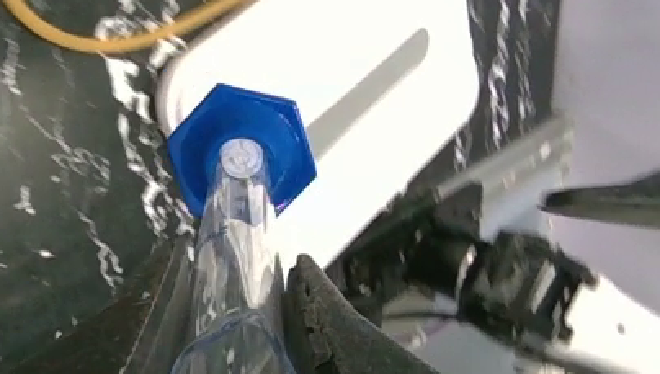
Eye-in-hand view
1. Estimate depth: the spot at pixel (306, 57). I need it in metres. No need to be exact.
~0.46 m
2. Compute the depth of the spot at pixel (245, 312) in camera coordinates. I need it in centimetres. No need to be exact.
~12 cm
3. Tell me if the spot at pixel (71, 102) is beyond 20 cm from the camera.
Yes
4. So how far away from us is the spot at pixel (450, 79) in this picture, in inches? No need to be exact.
~24 in
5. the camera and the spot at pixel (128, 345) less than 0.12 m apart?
Yes
